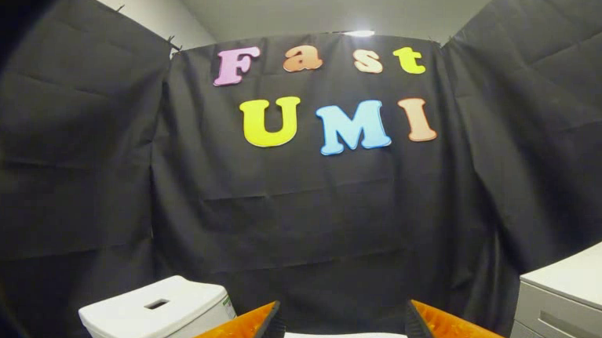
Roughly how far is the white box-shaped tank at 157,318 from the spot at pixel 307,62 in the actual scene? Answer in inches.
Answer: Roughly 62.0 in
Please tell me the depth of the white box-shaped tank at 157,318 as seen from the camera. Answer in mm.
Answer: Roughly 278 mm
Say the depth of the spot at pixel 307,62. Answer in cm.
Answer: Roughly 147.6 cm
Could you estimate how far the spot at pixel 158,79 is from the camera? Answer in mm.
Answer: Roughly 1327 mm
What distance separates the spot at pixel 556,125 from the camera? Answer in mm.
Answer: Roughly 644 mm
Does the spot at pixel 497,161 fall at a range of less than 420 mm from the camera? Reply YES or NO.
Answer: NO
